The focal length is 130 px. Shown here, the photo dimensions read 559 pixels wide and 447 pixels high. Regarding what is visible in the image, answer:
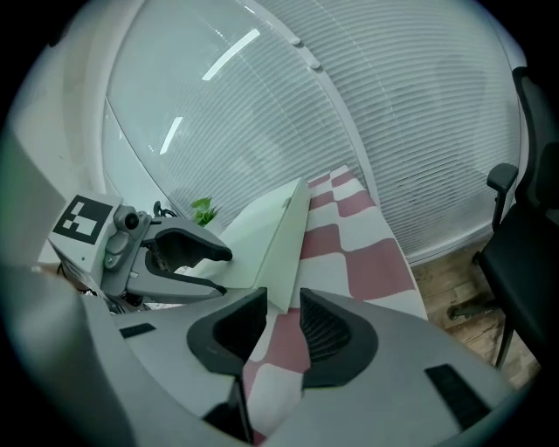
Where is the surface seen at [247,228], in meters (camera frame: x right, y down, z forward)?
(-0.057, 0.009, 0.224)

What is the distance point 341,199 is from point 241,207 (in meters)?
0.558

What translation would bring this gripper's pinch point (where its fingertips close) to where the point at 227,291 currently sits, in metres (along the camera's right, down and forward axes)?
(-0.050, 0.020, 0.020)

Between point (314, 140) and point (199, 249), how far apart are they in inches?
19.19

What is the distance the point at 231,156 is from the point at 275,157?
0.666 ft

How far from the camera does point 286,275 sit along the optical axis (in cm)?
14.7

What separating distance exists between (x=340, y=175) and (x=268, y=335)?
0.411m

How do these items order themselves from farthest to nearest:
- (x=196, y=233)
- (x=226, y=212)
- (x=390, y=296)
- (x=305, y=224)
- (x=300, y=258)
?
1. (x=226, y=212)
2. (x=305, y=224)
3. (x=300, y=258)
4. (x=196, y=233)
5. (x=390, y=296)

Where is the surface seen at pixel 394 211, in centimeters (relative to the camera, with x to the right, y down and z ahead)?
(51.5, -5.3, 48.7)

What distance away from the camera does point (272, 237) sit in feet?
0.499

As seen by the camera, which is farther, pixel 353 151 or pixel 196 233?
pixel 353 151

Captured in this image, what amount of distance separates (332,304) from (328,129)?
1.686 ft

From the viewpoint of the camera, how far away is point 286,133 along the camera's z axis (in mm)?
432

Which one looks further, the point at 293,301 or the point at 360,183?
the point at 360,183

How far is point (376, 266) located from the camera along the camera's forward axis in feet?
0.392

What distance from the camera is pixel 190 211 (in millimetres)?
831

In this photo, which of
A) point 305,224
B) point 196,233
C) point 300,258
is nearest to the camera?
point 196,233

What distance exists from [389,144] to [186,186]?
1030 millimetres

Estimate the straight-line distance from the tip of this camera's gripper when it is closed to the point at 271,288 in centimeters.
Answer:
2.5

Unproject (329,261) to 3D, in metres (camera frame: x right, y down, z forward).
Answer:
(0.065, 0.050, 0.164)

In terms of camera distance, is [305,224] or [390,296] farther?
[305,224]

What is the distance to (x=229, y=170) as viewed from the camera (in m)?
0.580

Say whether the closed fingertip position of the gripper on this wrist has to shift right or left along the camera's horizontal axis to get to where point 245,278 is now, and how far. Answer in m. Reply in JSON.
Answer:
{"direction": "left", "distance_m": 0.028}

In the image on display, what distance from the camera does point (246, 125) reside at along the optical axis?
0.438 meters

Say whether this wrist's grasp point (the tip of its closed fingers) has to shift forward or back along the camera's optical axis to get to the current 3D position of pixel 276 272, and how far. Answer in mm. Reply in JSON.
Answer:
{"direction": "forward", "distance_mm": 30}

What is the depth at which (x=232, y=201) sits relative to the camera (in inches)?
27.10

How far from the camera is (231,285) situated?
129 mm
